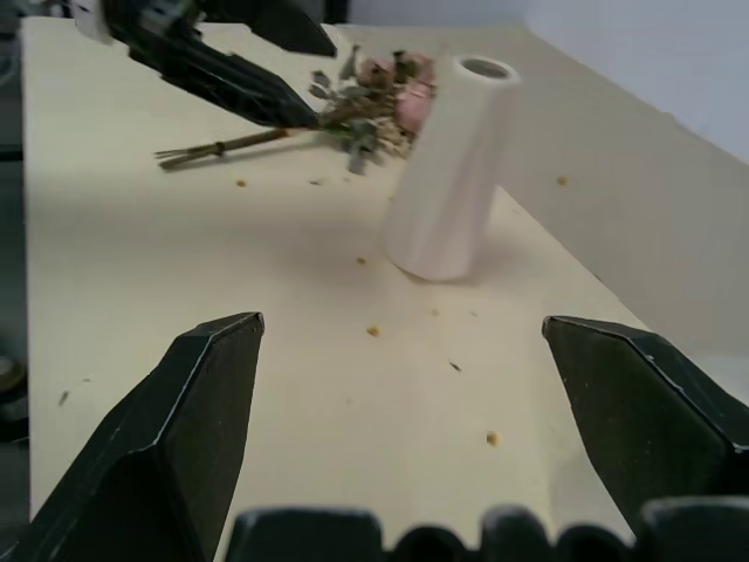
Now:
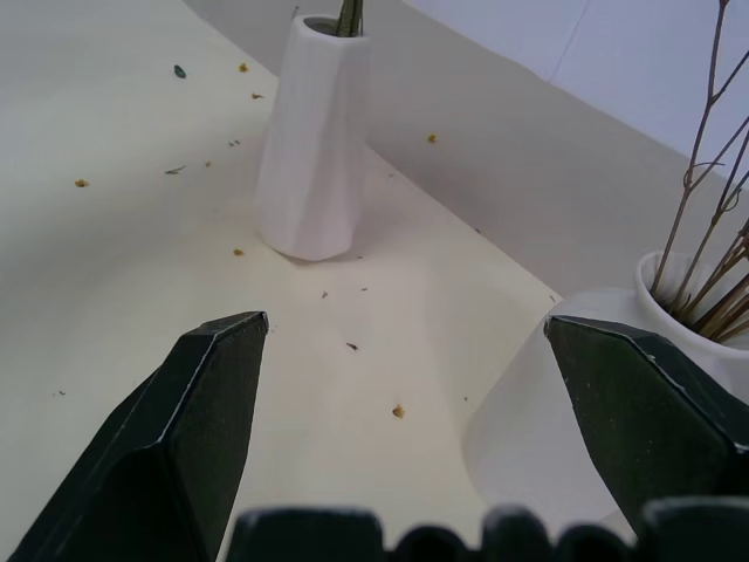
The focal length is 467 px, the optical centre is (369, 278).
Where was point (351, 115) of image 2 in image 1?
[491, 149]
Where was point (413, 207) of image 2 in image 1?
[534, 245]
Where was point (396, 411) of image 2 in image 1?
[489, 438]
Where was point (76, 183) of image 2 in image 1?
[237, 183]
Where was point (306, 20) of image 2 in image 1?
[463, 61]
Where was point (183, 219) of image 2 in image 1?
[319, 225]
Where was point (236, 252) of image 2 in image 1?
[360, 260]
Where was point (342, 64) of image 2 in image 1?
[490, 103]
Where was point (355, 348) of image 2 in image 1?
[457, 369]
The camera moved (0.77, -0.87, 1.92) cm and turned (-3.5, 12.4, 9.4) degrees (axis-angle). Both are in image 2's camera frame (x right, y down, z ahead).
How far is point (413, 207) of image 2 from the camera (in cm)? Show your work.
In image 1: (534, 245)
Lens distortion: small
Corrected for the turn = (534, 245) rotated by (3.5, -12.4, -9.4) degrees = (419, 201)
Parallax in x = 419 − 413 = 6 px, too small to triangulate
Depth ≈ 41.2 cm
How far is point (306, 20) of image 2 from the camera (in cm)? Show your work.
In image 1: (463, 61)
Lens distortion: small
Corrected for the turn = (463, 61) rotated by (3.5, -12.4, -9.4) degrees = (323, 24)
Parallax in x = 323 − 306 = 17 px
Pixels from centre = 323 − 369 = -46 px
Depth = (focal length × move right − pixels from centre × move ahead) ÷ parallax = (467 × 0.77 − (-46) × 1.92) ÷ 17 = (359.59 − (-88.32)) ÷ 17 = 447.91 ÷ 17 = 26.3 cm
